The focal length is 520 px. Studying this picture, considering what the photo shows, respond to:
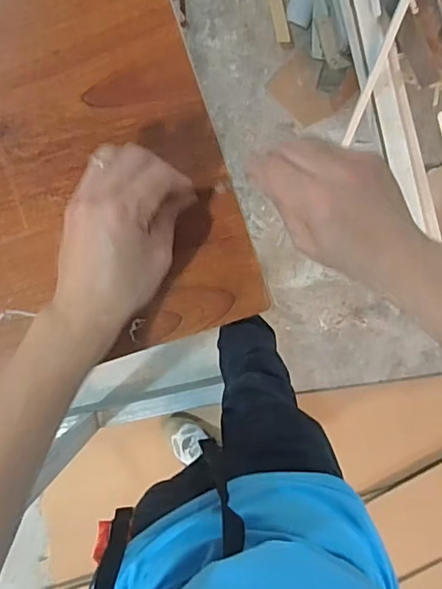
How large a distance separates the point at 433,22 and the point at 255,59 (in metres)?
0.501

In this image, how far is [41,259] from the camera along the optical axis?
16.44 inches

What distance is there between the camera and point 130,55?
0.412m

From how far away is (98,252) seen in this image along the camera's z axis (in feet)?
1.140

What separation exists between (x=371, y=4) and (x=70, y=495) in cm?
132.8

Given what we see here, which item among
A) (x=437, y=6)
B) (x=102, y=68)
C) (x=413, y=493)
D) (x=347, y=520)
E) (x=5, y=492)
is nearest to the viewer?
(x=5, y=492)

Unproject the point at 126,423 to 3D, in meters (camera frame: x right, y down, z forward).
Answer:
(-0.254, 0.339, 1.385)

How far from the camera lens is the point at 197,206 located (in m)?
0.412

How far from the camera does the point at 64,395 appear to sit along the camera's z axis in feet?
1.166

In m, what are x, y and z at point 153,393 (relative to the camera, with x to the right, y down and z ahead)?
(-0.184, 0.263, 1.399)

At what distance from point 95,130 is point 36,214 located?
0.084 metres

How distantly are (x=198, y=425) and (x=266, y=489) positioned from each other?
32.35 inches

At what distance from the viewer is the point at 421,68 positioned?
3.321 ft

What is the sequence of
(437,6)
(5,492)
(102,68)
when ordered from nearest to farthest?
(5,492), (102,68), (437,6)

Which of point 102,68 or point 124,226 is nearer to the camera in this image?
point 124,226

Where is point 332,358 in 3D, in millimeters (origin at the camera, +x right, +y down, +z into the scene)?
(290, 166, 1413)

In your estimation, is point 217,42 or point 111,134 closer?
point 111,134

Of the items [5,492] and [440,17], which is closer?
[5,492]

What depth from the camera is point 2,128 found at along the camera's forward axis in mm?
415

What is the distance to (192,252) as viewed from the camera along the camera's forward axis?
41.8 centimetres

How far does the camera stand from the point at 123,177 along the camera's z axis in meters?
0.351

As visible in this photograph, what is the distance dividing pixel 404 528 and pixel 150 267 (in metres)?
1.199

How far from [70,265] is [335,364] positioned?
1147 millimetres
